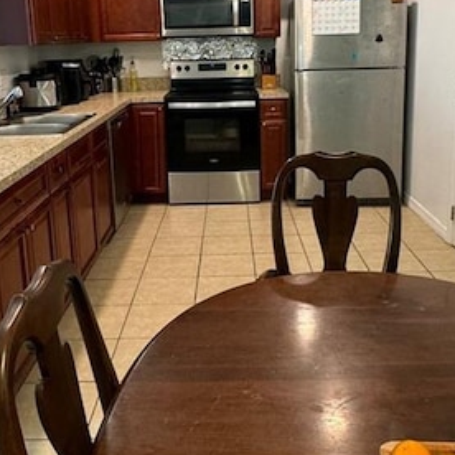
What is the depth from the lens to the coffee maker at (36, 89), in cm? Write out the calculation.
Edges: (14, 85), (57, 85)
Real size across the view ≈ 29.3 cm
Apparent size = 57 - 14 = 43 px
Focal length ≈ 560 px
Distance from the camera = focal length · real size / apparent size = 560 · 29.3 / 43 = 381.6 cm
